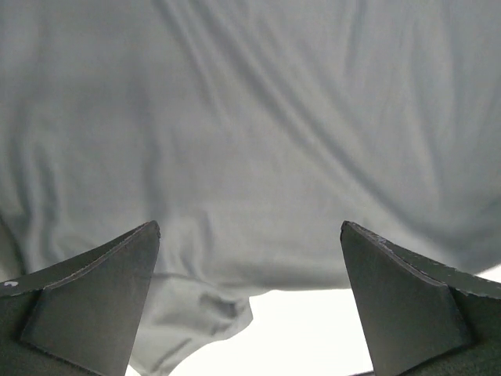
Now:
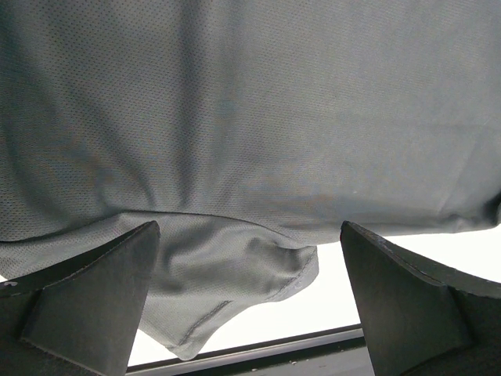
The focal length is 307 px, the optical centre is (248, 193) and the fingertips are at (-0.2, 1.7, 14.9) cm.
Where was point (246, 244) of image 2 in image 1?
[197, 297]
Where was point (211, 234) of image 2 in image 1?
[168, 288]
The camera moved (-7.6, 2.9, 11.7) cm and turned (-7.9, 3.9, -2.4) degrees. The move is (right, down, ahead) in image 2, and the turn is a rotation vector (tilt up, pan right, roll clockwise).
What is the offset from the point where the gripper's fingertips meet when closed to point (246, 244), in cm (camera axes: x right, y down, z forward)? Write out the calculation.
Match in image 1: (197, 297)
Lens distortion: small
Without the rotation = (197, 297) rotated by (7.9, -3.9, 2.4) degrees = (174, 250)
Disparity in x = 174 - 246 = -72 px
Pixels from centre = 174 - 248 = -74 px
Depth = (focal length * move right - pixels from centre * move ahead) / disparity = (307 * (-7.6) - (-74) * 11.7) / (-72) = (-2333.2 - (-865.8)) / (-72) = -1467.4 / (-72) = 20.4 cm
Right of the camera = (x - centre x) * depth / focal length = (246 - 248) * 20.4 / 307 = -0.1 cm
Down from the camera = (y - centre y) * depth / focal length = (244 - 193) * 20.4 / 307 = 3.4 cm
From the fingertips = (right, down, depth) - fingertips = (-0.1, 3.4, 20.4) - (-0.2, 1.7, 14.9) = (0.1, 1.7, 5.5) cm
If I closed now, would that point be between the fingertips? no
